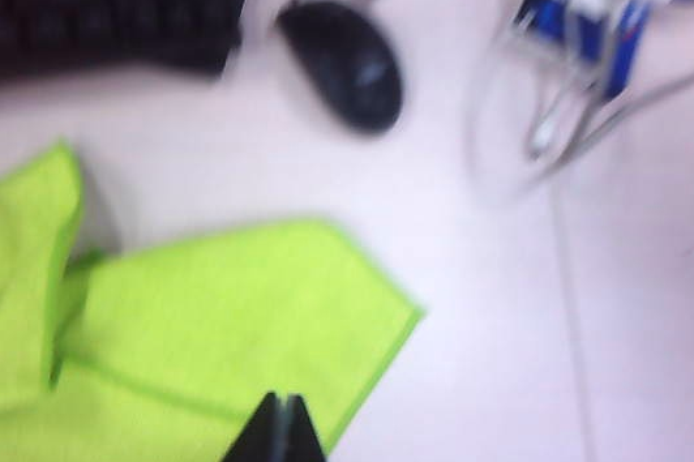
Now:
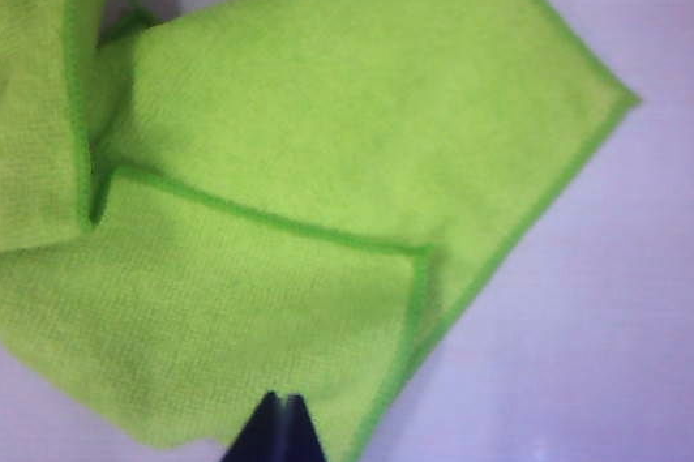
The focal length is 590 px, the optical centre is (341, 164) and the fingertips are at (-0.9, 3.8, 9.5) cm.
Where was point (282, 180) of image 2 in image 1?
[184, 367]
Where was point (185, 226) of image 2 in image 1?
[110, 401]
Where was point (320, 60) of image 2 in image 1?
[215, 286]
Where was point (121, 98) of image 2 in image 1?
[75, 311]
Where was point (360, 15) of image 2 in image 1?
[244, 257]
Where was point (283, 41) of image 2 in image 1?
[192, 273]
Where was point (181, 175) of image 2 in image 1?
[111, 363]
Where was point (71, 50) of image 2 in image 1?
[49, 278]
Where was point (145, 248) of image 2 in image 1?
[78, 417]
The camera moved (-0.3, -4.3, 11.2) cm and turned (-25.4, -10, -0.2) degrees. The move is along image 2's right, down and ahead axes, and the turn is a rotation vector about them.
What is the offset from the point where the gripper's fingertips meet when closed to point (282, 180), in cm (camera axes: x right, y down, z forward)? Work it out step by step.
Match in image 1: (184, 367)
Lens distortion: small
Without the rotation = (184, 367) rotated by (25.4, 10, 0.2) degrees = (297, 95)
Parallax in y = 95 − 180 = -85 px
Pixels from centre = 95 − 164 = -69 px
Depth = (focal length × move down − pixels from centre × move ahead) / parallax = (590 × (-4.3) − (-69) × 11.2) / (-85) = (-2537 − (-772.8)) / (-85) = -1764.2 / (-85) = 20.8 cm
Right of the camera = (x − centre x) × depth / focal length = (282 − 341) × 20.8 / 590 = -2.1 cm
Down from the camera = (y − centre y) × depth / focal length = (180 − 164) × 20.8 / 590 = 0.6 cm
From the fingertips = (right, down, depth) − fingertips = (-2.1, 0.6, 20.8) − (-0.9, 3.8, 9.5) = (-1.2, -3.2, 11.3) cm
Would closing now pinch that exact spot? no
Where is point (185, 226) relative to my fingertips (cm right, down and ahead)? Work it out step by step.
Match in image 1: (110, 401)
Lens distortion: small
Without the rotation = (110, 401) rotated by (25.4, 10, 0.2) degrees = (235, 122)
Parallax in y = 122 − 226 = -104 px
Pixels from centre = 122 − 164 = -42 px
Depth = (focal length × move down − pixels from centre × move ahead) / parallax = (590 × (-4.3) − (-42) × 11.2) / (-104) = (-2537 − (-470.4)) / (-104) = -2066.6 / (-104) = 19.9 cm
Right of the camera = (x − centre x) × depth / focal length = (185 − 341) × 19.9 / 590 = -5.3 cm
Down from the camera = (y − centre y) × depth / focal length = (226 − 164) × 19.9 / 590 = 2.1 cm
From the fingertips = (right, down, depth) − fingertips = (-5.3, 2.1, 19.9) − (-0.9, 3.8, 9.5) = (-4.4, -1.7, 10.4) cm
Would closing now pinch that exact spot? no
